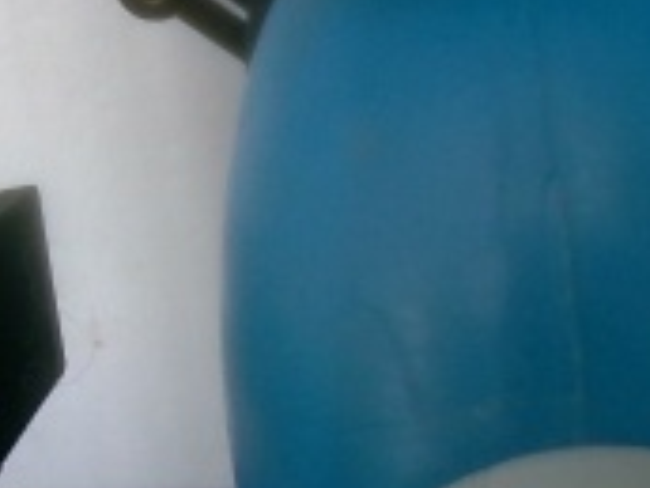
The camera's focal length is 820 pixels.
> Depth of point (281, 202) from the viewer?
0.067 meters
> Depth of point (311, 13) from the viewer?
0.071 meters
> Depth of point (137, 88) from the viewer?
0.259 meters
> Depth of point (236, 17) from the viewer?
0.129 meters
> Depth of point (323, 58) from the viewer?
0.069 meters
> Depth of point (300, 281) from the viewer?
0.065 meters
